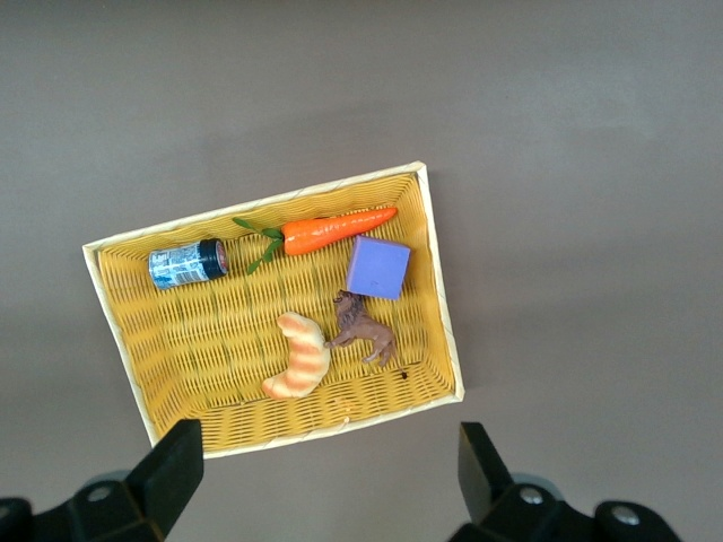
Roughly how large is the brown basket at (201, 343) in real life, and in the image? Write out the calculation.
True size ≈ 38.8 cm
Edges: (122, 360), (442, 281)
Apparent size = √((442 - 122)² + (360 - 281)²) = 330 px
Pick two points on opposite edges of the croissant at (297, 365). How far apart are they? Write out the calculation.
True size ≈ 10.5 cm
Edges: (290, 396), (308, 318)
Apparent size = √((308 - 290)² + (396 - 318)²) = 80 px
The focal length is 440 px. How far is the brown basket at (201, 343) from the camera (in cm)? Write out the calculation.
Distance from the camera = focal length × true size / apparent size = 440 × 38.8 / 330 = 51.7 cm
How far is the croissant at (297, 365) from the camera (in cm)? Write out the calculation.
Distance from the camera = focal length × true size / apparent size = 440 × 10.5 / 80 = 57.8 cm
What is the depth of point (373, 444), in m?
0.598
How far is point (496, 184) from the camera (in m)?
0.554
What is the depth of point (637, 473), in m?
0.623
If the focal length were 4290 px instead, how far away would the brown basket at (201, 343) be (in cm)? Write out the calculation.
Distance from the camera = focal length × true size / apparent size = 4290 × 38.8 / 330 = 504.4 cm
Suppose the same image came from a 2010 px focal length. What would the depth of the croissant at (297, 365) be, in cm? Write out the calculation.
Distance from the camera = focal length × true size / apparent size = 2010 × 10.5 / 80 = 263.8 cm
